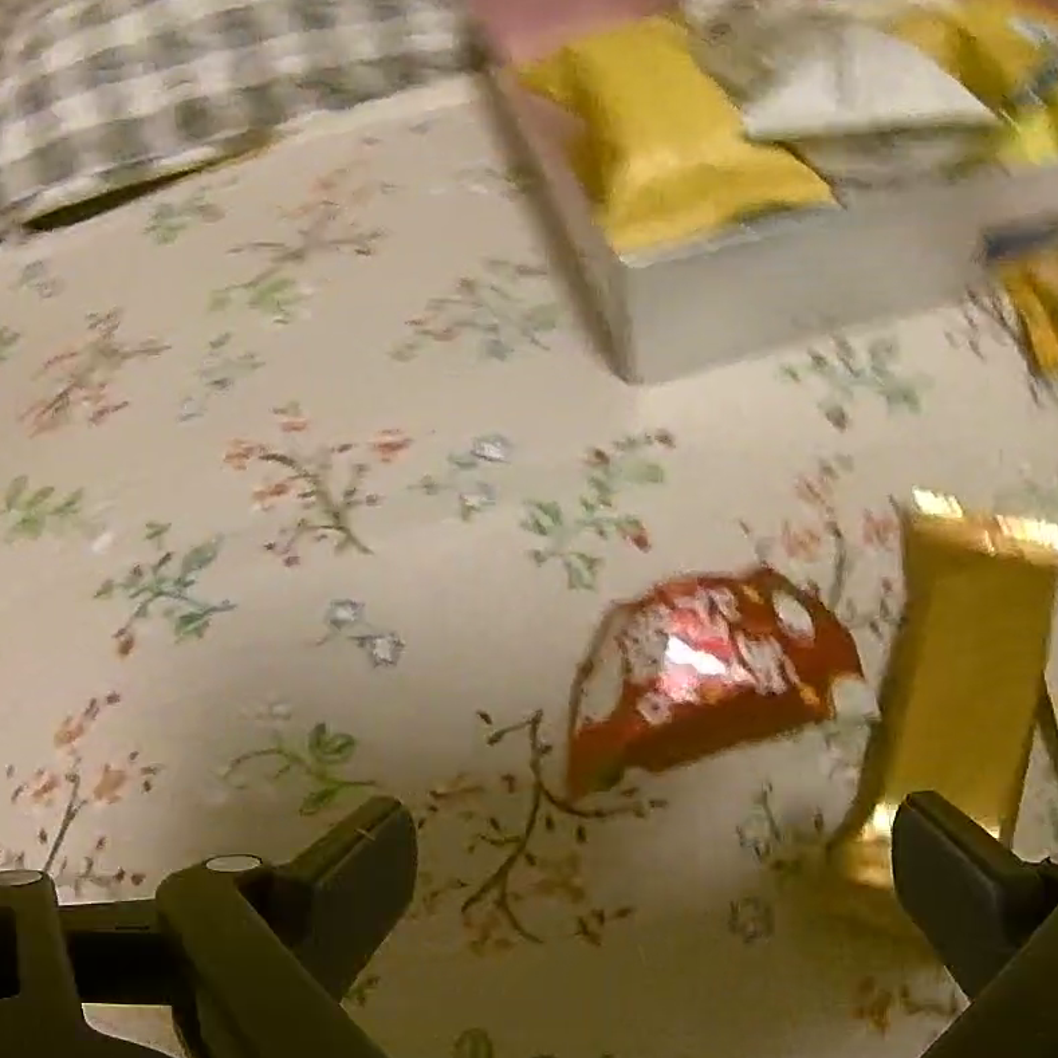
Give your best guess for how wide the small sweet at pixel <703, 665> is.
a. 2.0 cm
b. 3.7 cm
b
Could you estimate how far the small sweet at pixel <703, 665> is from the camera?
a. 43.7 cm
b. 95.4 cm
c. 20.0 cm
c
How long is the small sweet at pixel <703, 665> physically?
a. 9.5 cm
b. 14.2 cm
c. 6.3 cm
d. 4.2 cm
c
